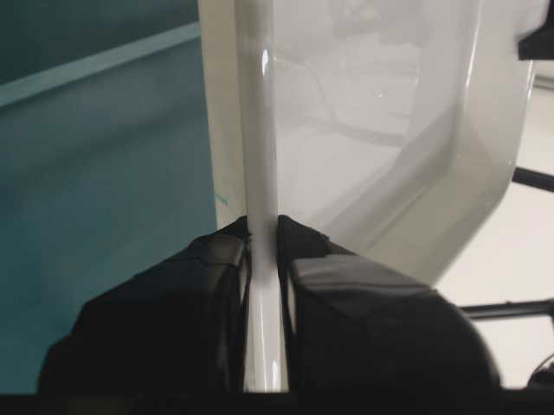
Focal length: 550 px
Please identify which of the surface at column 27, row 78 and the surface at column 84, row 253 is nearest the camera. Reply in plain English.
Of the surface at column 27, row 78 and the surface at column 84, row 253, the camera is closer to the surface at column 27, row 78.
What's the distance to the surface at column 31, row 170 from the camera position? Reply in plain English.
The surface at column 31, row 170 is at a depth of 347 millimetres.
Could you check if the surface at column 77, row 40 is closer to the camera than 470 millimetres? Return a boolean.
true
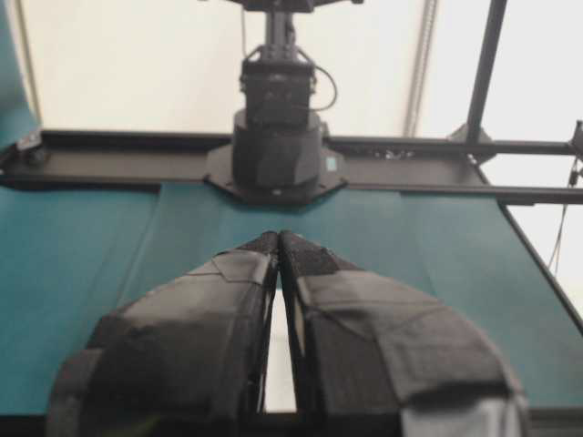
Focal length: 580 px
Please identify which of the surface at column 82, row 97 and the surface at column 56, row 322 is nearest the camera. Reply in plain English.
Of the surface at column 82, row 97 and the surface at column 56, row 322, the camera is closer to the surface at column 56, row 322.
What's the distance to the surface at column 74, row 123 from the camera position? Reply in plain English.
The surface at column 74, row 123 is at a depth of 1368 millimetres.
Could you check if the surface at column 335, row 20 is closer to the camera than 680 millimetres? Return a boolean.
false
